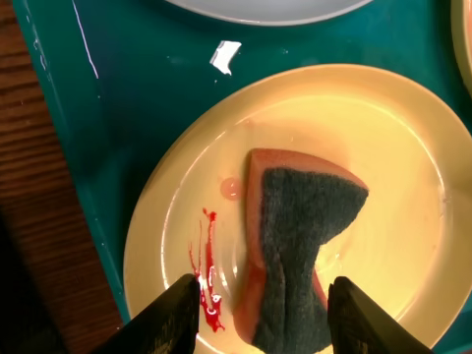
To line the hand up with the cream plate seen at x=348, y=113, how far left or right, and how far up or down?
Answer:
Translate 41 millimetres to the right and 32 millimetres up.
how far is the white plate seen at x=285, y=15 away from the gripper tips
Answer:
roughly 105 millimetres
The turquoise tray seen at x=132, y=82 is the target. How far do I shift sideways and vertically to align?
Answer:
55 millimetres to the left and 50 millimetres up should do it.
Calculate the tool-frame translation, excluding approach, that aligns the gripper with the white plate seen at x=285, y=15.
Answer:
The in-plane displacement from the gripper axis to the white plate seen at x=285, y=15 amounts to 9 millimetres to the right and 75 millimetres up.
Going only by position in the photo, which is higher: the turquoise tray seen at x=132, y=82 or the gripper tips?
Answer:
The turquoise tray seen at x=132, y=82 is higher in the photo.
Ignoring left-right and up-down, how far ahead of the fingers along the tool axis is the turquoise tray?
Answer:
66 millimetres from the fingertips.
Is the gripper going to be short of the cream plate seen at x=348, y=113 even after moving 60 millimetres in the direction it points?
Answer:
Yes
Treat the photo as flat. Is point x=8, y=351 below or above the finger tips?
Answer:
In the photo, point x=8, y=351 is below the finger tips.
